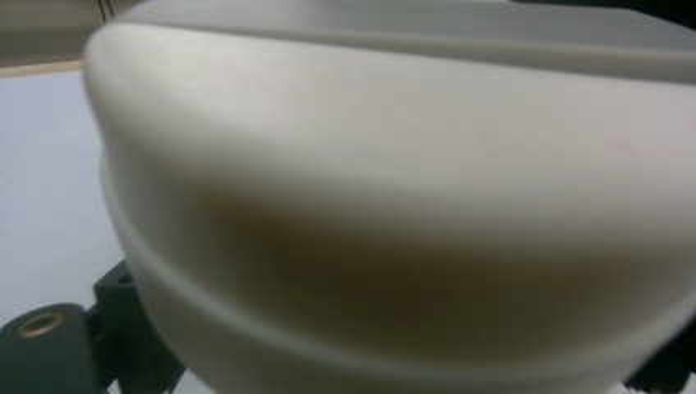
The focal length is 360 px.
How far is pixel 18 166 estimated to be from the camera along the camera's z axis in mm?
204

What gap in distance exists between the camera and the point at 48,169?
0.670 ft

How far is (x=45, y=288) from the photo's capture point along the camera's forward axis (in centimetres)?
14.6

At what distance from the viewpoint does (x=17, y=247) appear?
161mm

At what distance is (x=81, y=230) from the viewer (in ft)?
0.562

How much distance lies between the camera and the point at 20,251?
15.9 centimetres

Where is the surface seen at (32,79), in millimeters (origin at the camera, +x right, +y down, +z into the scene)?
(-256, -95, 287)

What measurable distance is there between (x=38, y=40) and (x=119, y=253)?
4.263ft

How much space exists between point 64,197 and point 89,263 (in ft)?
0.180

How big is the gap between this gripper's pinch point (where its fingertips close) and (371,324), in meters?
0.066

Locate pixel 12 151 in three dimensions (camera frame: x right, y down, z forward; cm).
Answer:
(-20.3, -2.8, 21.4)

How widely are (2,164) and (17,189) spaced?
1.19 inches

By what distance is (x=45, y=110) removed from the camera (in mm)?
253

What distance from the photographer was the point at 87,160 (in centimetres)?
21.4

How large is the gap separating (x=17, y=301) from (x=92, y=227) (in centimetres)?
4.2

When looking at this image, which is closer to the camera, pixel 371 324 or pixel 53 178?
pixel 371 324

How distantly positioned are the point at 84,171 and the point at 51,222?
0.042 m

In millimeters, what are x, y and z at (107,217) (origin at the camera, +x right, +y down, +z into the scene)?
(-122, 10, 179)

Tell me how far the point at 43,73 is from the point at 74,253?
289 millimetres

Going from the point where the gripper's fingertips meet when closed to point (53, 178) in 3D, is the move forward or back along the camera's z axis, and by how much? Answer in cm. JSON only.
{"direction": "forward", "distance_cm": 8.5}

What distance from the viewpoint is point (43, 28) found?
1.043 meters
